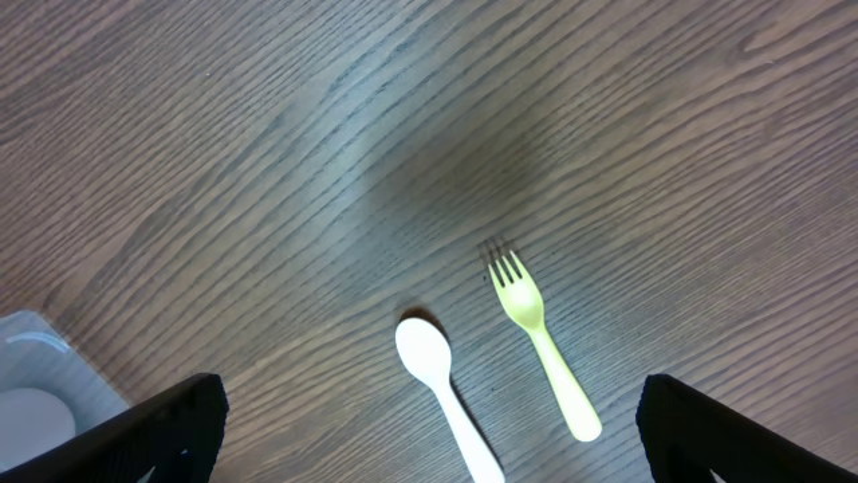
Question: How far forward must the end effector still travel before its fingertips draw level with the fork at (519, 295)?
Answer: 170mm

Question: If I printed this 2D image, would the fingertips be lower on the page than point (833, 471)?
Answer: no

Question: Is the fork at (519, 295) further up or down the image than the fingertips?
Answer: up

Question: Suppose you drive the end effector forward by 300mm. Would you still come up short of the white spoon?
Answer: no

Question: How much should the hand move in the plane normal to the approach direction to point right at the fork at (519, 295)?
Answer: right 60mm, down 79mm

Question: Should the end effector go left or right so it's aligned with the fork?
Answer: right

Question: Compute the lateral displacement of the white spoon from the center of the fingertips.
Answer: left 4mm

